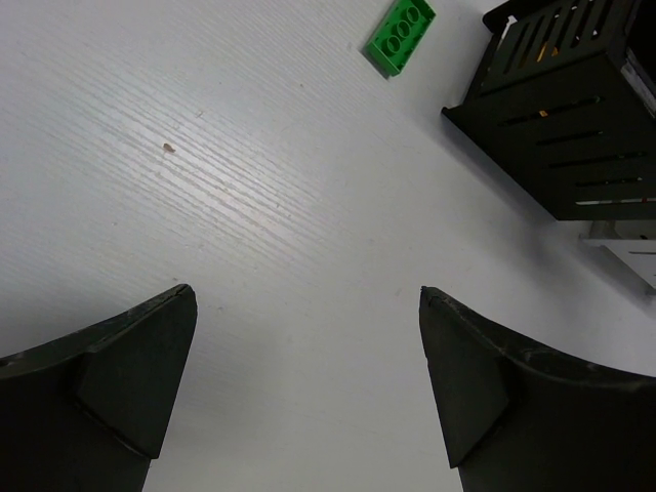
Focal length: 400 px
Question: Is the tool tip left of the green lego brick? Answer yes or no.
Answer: Yes.

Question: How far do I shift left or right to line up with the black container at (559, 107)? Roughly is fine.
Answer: Right: 17 cm.

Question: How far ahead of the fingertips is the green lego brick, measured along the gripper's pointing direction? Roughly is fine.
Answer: 24 cm.

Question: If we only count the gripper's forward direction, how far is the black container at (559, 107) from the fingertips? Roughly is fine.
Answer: 17 cm.

